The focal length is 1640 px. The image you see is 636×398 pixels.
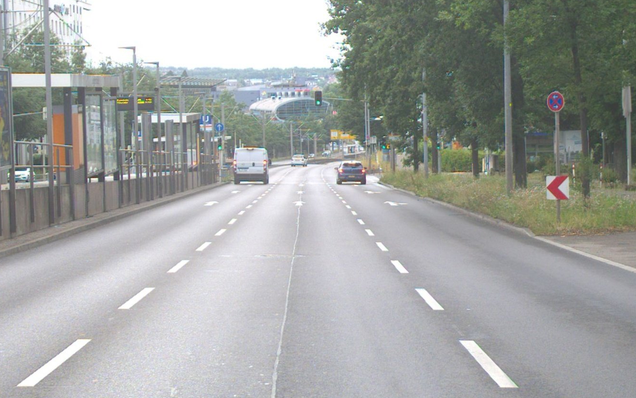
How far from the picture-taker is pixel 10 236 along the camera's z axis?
29.1 metres

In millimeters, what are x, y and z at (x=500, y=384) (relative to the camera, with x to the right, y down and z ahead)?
(1302, 1314, 11658)

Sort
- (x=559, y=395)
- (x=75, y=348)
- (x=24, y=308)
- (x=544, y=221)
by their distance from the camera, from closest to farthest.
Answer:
(x=559, y=395), (x=75, y=348), (x=24, y=308), (x=544, y=221)

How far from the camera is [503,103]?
46694 mm

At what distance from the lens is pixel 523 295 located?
64.2 ft

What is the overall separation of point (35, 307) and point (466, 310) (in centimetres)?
457

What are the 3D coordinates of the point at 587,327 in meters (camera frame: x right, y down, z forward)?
(2.58, 1.22, 15.68)

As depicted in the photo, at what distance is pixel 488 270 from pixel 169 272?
4.63m

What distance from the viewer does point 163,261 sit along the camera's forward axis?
25486 millimetres

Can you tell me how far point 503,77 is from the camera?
47.6 meters

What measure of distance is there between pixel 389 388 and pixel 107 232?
23915 mm

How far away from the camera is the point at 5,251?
1040 inches

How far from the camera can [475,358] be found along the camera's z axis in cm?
1317

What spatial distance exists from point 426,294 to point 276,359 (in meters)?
6.76

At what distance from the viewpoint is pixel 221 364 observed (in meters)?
12.6

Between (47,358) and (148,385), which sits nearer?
(148,385)

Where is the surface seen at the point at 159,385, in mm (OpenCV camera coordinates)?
(-1123, 1314, 11593)

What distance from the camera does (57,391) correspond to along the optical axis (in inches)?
441

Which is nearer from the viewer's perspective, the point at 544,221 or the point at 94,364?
the point at 94,364

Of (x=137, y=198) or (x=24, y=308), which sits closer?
(x=24, y=308)

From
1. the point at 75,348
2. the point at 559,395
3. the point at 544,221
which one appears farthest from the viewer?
the point at 544,221

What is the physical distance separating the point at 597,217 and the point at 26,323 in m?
21.2

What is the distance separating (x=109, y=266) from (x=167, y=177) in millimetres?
34209
